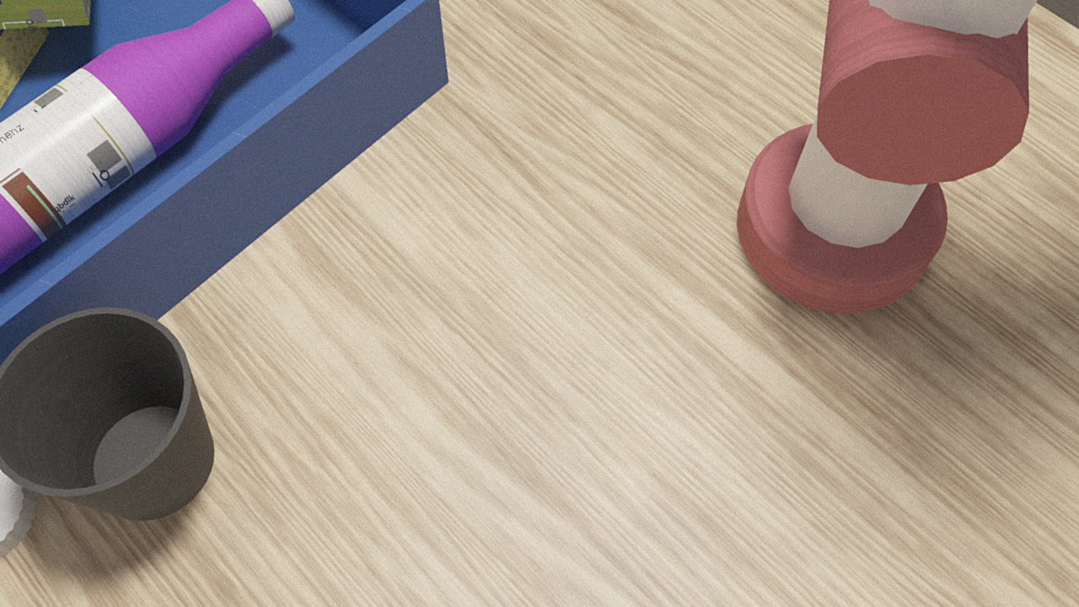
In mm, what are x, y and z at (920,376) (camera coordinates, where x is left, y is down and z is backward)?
(-197, 38, -516)

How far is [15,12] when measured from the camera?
0.556 meters

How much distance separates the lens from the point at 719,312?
53.3cm

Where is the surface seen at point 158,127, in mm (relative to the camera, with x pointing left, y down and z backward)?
(207, -95, -542)

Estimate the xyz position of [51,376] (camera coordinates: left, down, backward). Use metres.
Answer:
(0.221, 0.033, -0.452)

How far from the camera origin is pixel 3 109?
23.36 inches

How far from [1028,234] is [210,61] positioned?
0.468 metres

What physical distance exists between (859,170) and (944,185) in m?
0.163

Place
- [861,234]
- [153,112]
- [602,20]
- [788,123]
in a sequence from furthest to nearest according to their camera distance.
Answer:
[602,20], [788,123], [153,112], [861,234]

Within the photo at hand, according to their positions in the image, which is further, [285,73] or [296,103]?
[285,73]

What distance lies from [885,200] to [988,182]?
0.138 m

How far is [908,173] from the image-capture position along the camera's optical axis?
0.432m

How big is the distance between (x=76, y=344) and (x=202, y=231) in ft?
0.297

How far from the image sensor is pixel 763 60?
2.021 feet

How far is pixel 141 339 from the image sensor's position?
0.455 meters

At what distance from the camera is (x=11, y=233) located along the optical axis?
50.8 cm

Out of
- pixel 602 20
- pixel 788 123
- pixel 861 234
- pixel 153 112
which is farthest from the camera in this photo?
pixel 602 20

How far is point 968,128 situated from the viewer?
0.400 meters

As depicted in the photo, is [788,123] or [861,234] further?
[788,123]

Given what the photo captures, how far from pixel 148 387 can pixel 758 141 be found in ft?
1.186

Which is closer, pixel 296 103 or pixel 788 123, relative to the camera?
pixel 296 103

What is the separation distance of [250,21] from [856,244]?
0.359 metres

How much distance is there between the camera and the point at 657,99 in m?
0.601
